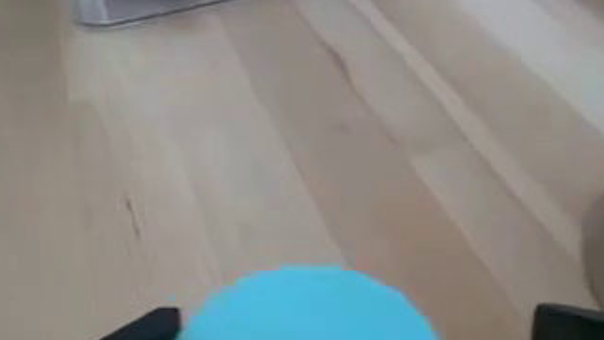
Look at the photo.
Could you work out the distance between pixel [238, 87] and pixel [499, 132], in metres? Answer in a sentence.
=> The distance from pixel [238, 87] to pixel [499, 132] is 0.135 m.
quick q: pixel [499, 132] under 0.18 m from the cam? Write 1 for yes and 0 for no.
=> 0
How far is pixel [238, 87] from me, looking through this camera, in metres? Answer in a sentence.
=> The estimated depth of pixel [238, 87] from the camera is 0.329 m.
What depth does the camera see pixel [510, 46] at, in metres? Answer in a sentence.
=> The depth at pixel [510, 46] is 0.351 m.
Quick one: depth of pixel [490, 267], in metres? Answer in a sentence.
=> The photo places pixel [490, 267] at a depth of 0.229 m.
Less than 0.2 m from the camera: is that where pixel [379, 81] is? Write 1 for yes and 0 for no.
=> 0
